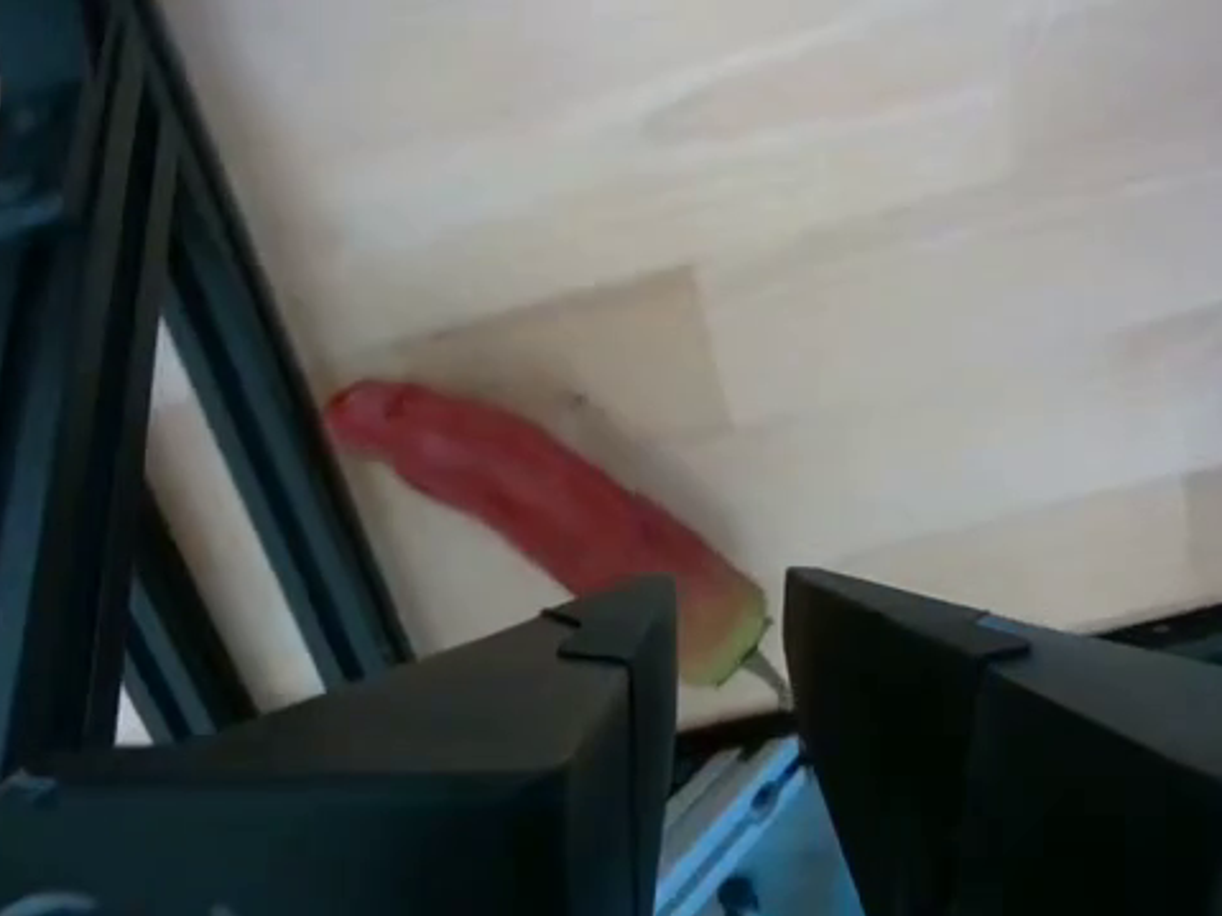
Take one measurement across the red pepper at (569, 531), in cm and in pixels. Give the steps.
Real span ≈ 3.2 cm
Edges: (542, 571), (608, 474)
Span in pixels = √((608 - 542)² + (571 - 474)²) = 117 px
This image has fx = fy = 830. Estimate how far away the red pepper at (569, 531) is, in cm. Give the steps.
Distance from the camera = focal length · real span / span in pixels = 830 · 3.2 / 117 = 22.7 cm
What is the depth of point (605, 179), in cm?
20.9
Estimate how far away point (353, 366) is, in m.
0.22
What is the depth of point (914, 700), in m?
0.07
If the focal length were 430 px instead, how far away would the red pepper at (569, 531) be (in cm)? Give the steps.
Distance from the camera = focal length · real span / span in pixels = 430 · 3.2 / 117 = 11.8 cm
